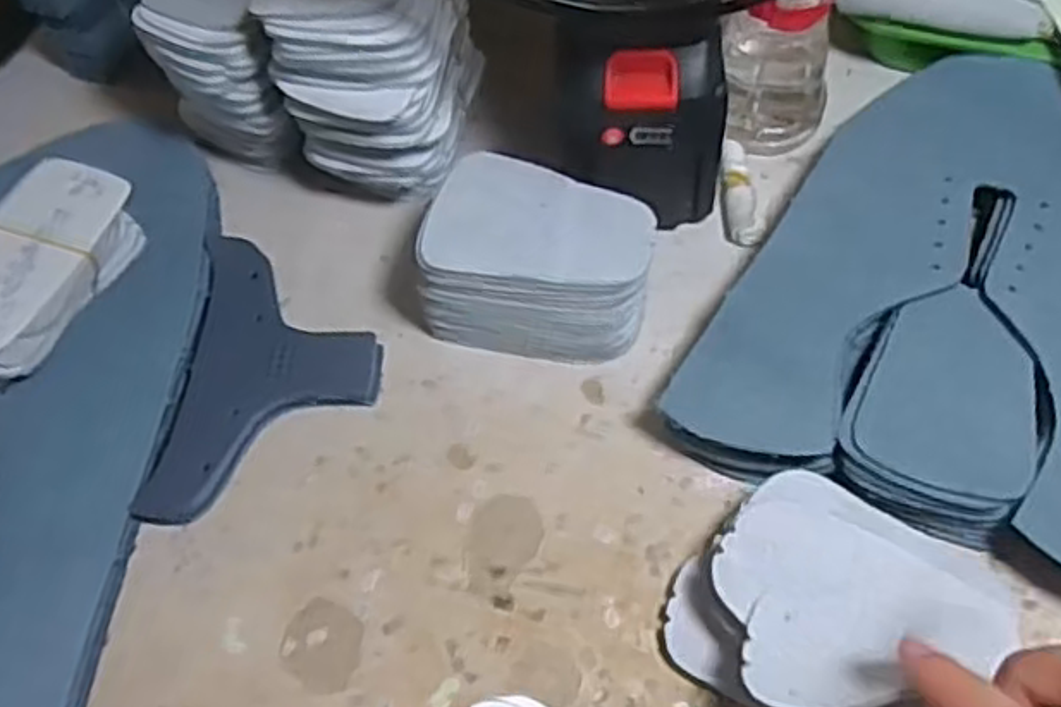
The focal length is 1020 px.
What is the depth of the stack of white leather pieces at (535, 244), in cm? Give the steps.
Endpoints: (413, 256), (653, 256)
True size: about 10.2 cm
Apparent size = 653 - 413 = 240 px
Depth = focal length * true size / apparent size = 1020 * 10.2 / 240 = 43.4 cm
